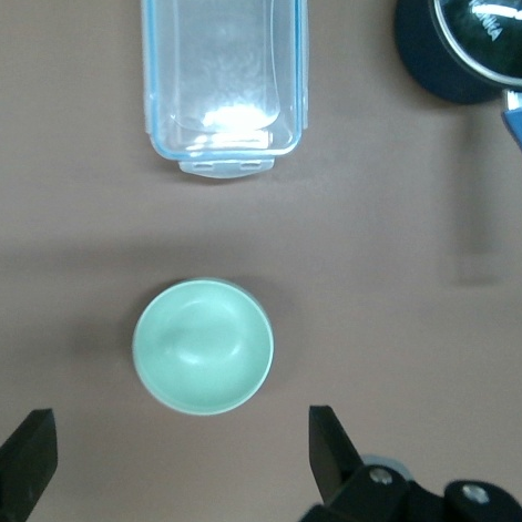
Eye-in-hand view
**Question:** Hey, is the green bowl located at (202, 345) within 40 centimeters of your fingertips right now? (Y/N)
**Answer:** Y

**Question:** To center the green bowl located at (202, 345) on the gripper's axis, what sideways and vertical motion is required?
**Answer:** right by 0.4 centimeters, down by 6.4 centimeters

